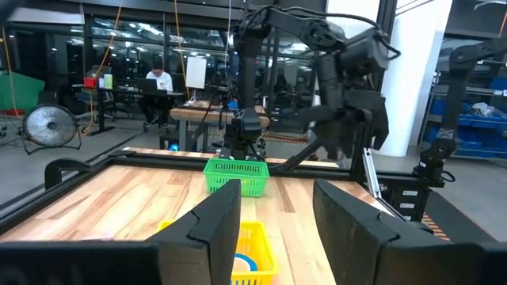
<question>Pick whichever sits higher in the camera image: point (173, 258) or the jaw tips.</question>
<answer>the jaw tips</answer>
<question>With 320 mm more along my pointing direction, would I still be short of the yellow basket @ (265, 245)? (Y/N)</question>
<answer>N</answer>
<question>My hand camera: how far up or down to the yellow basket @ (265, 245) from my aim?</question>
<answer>198 mm down</answer>
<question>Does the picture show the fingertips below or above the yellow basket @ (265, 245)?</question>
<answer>above</answer>
